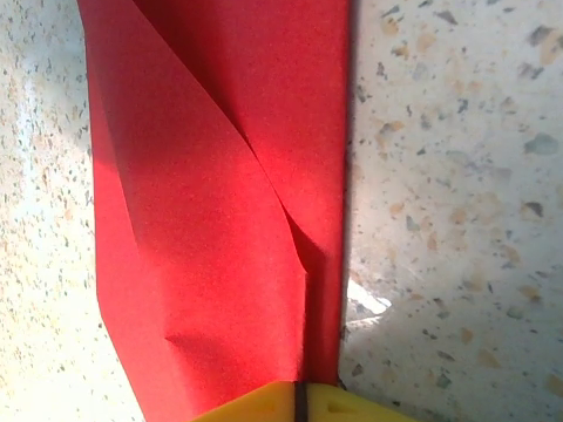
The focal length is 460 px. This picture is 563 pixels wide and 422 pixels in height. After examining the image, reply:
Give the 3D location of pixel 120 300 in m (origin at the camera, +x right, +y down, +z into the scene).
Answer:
(-0.050, 0.028, 0.142)

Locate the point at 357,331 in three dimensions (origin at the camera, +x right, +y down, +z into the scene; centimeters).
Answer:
(1.4, 2.2, 8.2)

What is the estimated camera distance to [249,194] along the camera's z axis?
0.091 metres

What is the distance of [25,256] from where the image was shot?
196 millimetres

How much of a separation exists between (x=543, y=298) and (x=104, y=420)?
0.525 feet

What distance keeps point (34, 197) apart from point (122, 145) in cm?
8.7

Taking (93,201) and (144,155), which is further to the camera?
(93,201)

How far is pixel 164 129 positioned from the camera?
0.338ft

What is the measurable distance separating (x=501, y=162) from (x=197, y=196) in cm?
6.1

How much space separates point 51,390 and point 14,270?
0.057 metres

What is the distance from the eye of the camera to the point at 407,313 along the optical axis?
7.5 cm

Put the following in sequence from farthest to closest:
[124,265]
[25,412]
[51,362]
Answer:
1. [25,412]
2. [51,362]
3. [124,265]

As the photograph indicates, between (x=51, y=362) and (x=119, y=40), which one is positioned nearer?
(x=119, y=40)

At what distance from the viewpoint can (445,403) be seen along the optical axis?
7.2cm

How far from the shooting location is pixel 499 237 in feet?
0.208

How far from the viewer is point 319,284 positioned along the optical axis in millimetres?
83

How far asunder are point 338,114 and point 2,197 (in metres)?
0.183

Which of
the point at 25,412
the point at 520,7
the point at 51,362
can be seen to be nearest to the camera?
the point at 520,7

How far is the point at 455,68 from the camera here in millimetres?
65

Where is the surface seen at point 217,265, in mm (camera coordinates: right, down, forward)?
(-14, 12, 99)

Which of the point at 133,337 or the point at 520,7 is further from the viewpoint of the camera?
the point at 133,337

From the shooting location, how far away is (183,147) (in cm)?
10.0

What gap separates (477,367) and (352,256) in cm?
2.7
